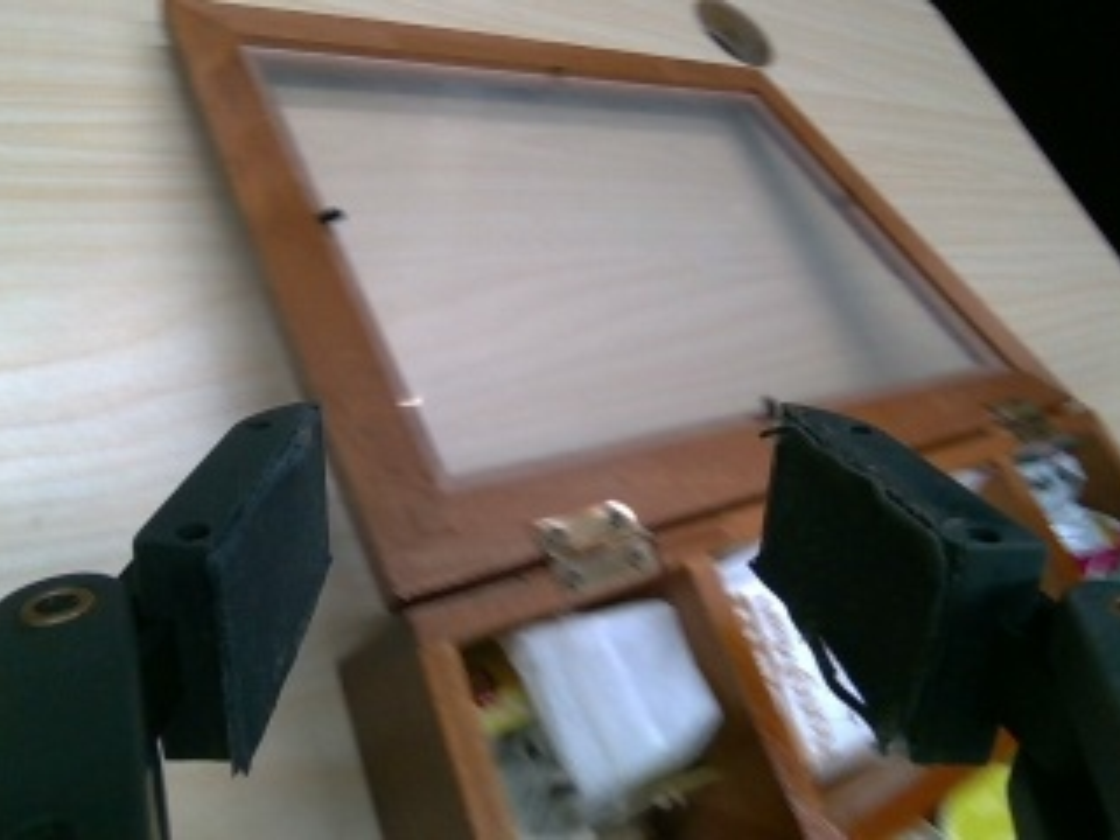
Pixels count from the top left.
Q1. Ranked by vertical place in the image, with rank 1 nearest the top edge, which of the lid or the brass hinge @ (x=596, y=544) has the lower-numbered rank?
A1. the lid

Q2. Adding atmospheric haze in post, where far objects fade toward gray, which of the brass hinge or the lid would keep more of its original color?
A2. the brass hinge

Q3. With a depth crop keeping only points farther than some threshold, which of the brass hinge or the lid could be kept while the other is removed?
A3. the lid

